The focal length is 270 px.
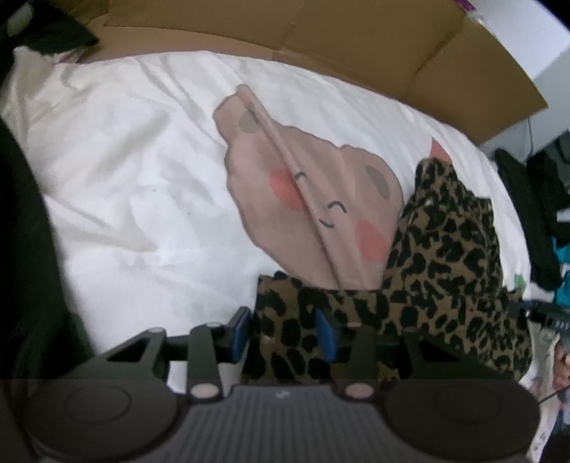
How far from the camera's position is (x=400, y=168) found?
25.6 centimetres

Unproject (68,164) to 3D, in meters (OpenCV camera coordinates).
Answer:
(-0.153, -0.056, 0.138)

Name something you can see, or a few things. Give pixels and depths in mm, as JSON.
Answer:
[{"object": "leopard garment", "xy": [445, 249], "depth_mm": 189}, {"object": "white duvet", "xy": [143, 171], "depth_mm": 158}]

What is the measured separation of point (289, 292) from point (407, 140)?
0.256m

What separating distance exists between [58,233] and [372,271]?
0.716 feet

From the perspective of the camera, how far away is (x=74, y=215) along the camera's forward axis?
0.419ft

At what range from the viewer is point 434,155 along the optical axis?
0.980 ft

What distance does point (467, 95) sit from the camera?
0.969 feet

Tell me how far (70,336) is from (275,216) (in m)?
0.147

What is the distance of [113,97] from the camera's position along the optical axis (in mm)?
169

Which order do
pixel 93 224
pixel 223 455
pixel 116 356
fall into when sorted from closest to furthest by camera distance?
pixel 223 455
pixel 116 356
pixel 93 224

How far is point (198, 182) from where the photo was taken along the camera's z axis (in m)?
0.170

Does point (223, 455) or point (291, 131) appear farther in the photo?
point (291, 131)

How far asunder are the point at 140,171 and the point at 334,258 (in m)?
0.146

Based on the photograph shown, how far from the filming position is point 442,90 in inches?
12.07

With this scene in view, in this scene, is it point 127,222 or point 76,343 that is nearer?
point 76,343

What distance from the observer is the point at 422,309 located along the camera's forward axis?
0.161 metres

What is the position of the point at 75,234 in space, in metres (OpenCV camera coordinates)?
(-0.127, -0.006, 0.127)
